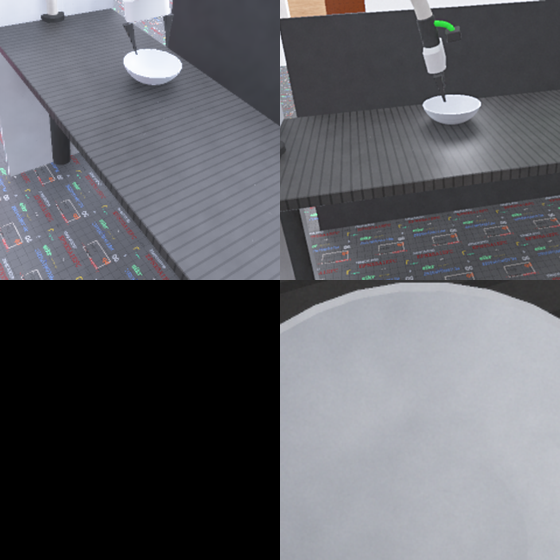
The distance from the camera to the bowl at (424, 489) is 10 in.
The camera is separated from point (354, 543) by 10 in.
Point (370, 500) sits 10 in from the camera.
